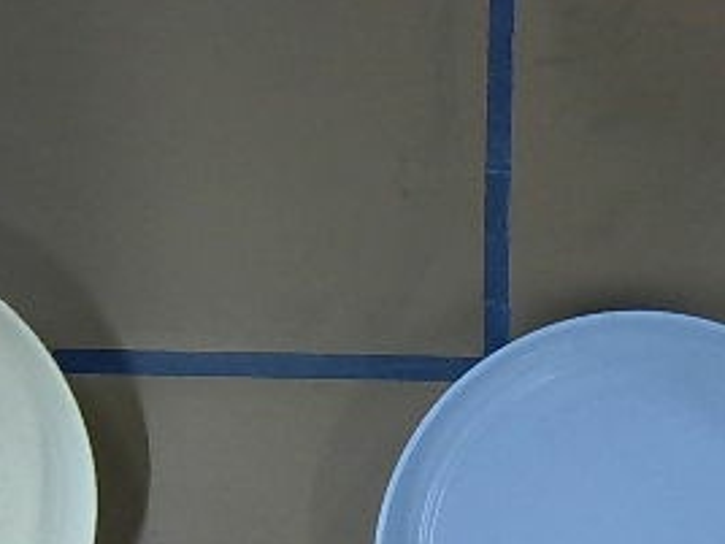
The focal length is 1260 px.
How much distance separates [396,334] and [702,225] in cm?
12.8

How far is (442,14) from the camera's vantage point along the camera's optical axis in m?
0.50

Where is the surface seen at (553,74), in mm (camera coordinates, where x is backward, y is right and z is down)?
(-497, 75, -77)

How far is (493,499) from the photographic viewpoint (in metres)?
0.49

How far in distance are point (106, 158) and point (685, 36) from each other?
0.23 m

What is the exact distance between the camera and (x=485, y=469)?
489mm

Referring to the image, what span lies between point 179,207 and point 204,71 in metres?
0.05

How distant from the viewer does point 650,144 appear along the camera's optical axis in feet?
1.62

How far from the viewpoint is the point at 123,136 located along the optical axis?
505 mm

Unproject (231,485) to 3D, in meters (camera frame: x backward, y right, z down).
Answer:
(-0.502, -0.053, 0.086)

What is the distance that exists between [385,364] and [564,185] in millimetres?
100

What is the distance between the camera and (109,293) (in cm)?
50.5

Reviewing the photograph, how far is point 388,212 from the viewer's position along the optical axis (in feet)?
1.64

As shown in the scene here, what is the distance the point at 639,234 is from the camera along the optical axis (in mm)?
495

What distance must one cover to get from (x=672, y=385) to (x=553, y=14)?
15.2 centimetres

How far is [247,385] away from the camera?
1.648 feet

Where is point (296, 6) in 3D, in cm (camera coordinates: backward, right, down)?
(-50.2, -2.5, -10.3)

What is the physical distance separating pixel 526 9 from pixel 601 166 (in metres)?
0.07
